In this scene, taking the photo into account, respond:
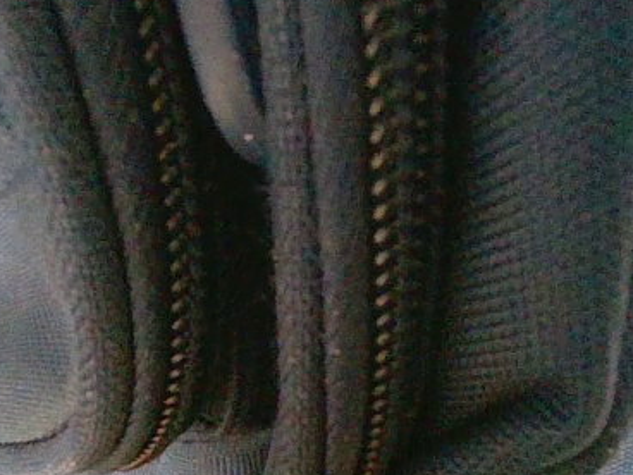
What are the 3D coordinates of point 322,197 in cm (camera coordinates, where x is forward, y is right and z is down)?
(6.4, 0.1, -0.4)

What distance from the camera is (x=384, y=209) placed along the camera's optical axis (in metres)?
0.07

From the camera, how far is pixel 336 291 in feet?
0.22

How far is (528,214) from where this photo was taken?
0.06 meters

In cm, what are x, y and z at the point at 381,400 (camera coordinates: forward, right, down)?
(7.2, 0.7, 1.8)

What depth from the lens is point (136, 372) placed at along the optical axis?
0.08 m

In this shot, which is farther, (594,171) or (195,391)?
(195,391)

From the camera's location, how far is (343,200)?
0.210ft

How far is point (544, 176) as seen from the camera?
0.206ft

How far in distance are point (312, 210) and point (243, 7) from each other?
0.02m

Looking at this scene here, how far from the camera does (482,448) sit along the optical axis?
0.07 meters

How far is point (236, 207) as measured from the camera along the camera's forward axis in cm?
7.7

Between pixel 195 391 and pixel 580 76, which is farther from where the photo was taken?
pixel 195 391

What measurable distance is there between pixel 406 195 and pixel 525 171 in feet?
0.04

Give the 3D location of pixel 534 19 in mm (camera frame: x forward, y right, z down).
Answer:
(60, 19, -18)

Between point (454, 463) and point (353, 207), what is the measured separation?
0.03m

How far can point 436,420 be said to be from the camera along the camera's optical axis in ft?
0.25

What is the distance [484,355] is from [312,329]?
1.8 centimetres

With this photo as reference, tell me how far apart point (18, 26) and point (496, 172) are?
4.7 cm
